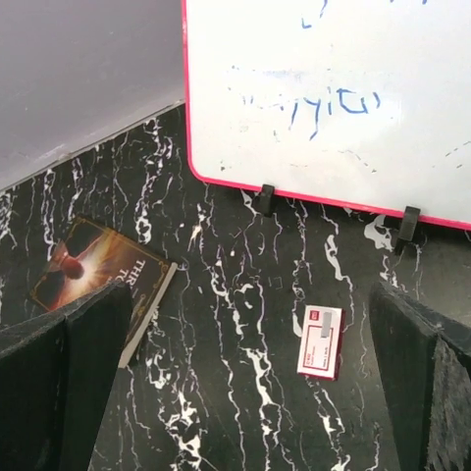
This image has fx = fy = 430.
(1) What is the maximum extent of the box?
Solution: 6.9cm.
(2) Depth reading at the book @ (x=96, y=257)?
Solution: 59.3cm.
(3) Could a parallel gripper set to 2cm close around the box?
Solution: No.
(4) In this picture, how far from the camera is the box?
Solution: 43.6cm.
